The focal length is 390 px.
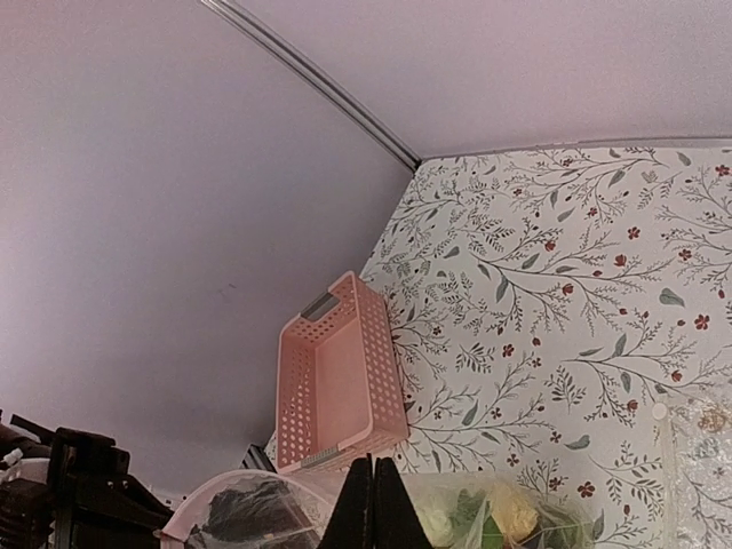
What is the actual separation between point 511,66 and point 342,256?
509 millimetres

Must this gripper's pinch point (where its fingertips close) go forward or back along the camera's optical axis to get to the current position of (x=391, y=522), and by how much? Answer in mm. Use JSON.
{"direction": "back", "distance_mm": 30}

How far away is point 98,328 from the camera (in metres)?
0.58

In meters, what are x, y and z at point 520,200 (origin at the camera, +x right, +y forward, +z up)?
(0.233, 0.556, 0.109)

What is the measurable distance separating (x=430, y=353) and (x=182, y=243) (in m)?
0.47

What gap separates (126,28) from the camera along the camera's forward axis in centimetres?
51.8

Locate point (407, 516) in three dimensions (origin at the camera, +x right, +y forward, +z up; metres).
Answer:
(0.008, 0.065, -0.047)

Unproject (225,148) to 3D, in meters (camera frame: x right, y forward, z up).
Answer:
(-0.263, 0.666, 0.230)

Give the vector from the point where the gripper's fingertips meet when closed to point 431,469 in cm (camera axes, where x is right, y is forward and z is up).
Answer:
(7.9, 34.8, -19.4)

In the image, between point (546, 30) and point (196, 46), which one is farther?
point (196, 46)

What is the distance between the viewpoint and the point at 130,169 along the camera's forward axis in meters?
0.58

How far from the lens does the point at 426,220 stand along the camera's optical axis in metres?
0.71

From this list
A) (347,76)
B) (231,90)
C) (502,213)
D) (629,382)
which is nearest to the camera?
(629,382)

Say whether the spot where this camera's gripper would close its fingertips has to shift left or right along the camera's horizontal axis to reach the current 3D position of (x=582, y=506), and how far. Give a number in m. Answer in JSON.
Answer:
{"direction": "right", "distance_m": 0.207}

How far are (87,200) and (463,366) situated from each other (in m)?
0.65

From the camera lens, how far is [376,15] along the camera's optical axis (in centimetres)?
50.6

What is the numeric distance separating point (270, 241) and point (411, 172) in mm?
374

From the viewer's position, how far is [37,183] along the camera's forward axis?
48.1 cm

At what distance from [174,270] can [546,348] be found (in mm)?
610

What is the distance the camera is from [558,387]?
0.38 meters

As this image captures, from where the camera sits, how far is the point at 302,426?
618 mm

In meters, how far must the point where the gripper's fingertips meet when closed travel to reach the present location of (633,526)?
0.33

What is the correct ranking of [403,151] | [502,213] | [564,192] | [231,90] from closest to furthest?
[564,192]
[502,213]
[231,90]
[403,151]

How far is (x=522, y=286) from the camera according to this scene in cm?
48.3

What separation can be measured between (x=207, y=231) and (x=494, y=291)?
1.648ft

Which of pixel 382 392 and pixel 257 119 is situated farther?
pixel 257 119

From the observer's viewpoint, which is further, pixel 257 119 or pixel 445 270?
pixel 257 119
